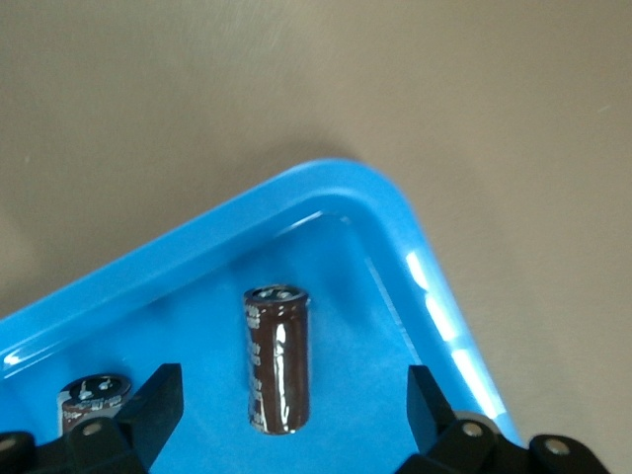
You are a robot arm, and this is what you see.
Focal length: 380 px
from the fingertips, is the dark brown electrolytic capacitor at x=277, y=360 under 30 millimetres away yep
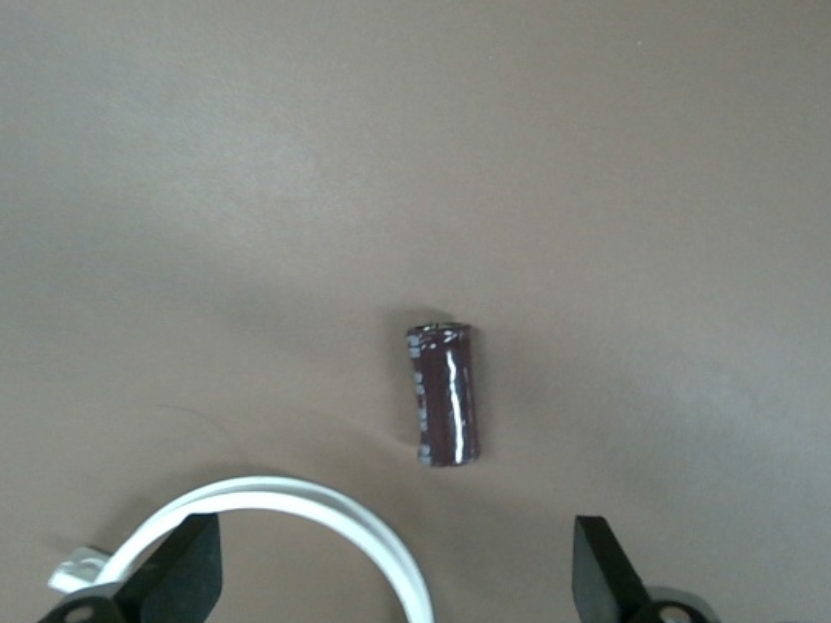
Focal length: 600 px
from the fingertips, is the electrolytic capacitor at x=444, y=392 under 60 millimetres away nope
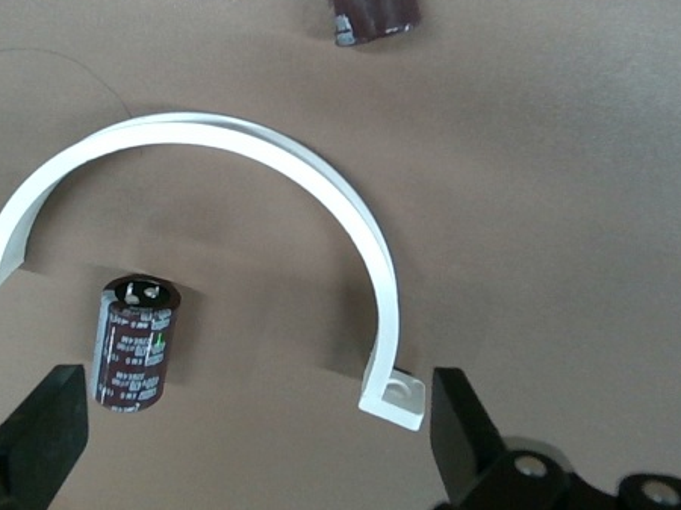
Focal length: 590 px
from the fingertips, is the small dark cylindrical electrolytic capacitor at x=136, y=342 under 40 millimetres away nope
